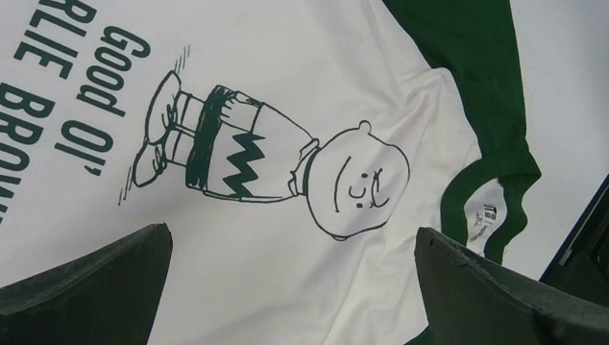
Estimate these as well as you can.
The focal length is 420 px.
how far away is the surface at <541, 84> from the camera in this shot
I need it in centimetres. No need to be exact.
46 centimetres
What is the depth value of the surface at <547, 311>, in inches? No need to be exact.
3 inches
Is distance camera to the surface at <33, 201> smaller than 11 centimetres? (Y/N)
N
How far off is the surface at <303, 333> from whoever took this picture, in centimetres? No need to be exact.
31 centimetres
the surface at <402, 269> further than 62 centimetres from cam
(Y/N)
N
